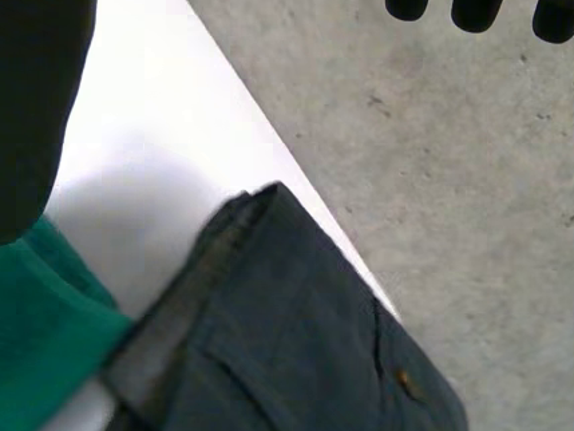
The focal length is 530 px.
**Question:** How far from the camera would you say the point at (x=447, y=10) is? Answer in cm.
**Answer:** Roughly 49.0 cm

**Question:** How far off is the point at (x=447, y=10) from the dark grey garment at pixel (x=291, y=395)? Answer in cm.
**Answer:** Roughly 42.0 cm

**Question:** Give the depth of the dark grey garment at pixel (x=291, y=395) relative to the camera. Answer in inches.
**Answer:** Roughly 7.9 in

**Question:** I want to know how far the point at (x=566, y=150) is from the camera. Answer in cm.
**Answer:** Roughly 49.8 cm

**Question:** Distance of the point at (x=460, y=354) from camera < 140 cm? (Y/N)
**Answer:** Y

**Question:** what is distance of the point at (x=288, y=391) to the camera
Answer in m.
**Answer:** Roughly 0.200 m

